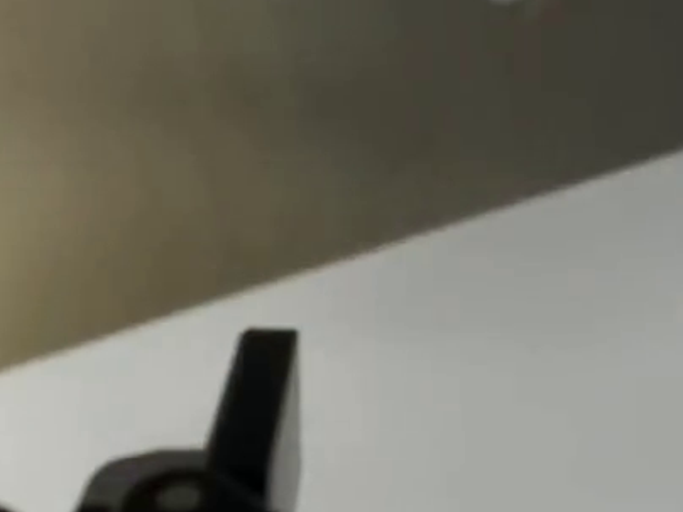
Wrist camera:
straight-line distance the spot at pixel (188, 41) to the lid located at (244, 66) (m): 0.005
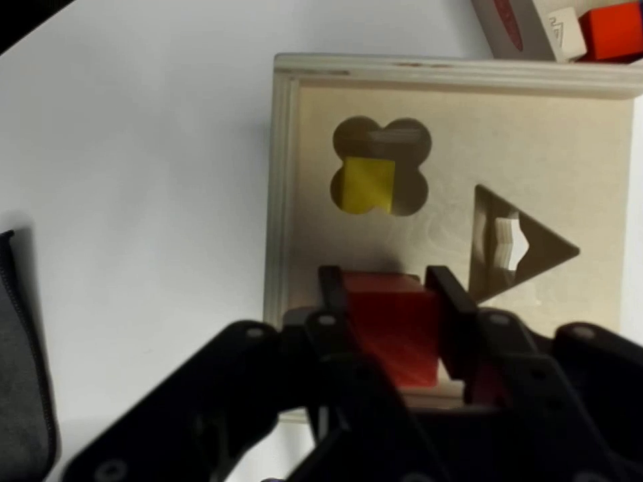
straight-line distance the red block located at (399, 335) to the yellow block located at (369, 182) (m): 0.067
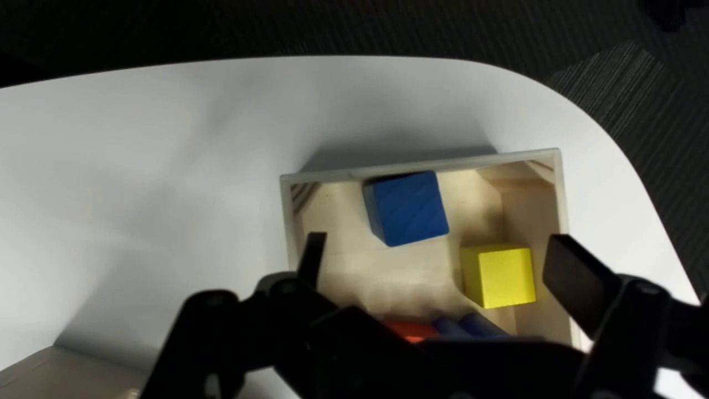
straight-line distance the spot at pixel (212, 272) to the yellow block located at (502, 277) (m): 0.165
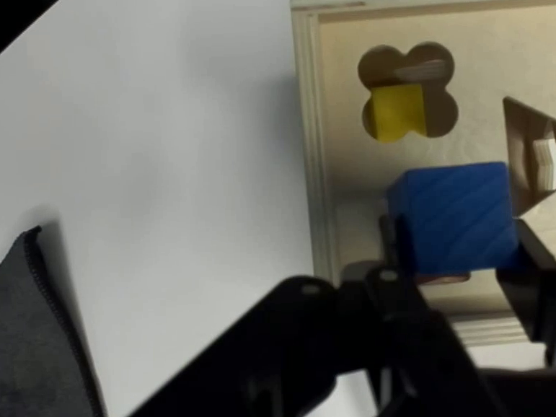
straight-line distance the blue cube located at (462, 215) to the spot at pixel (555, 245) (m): 0.075
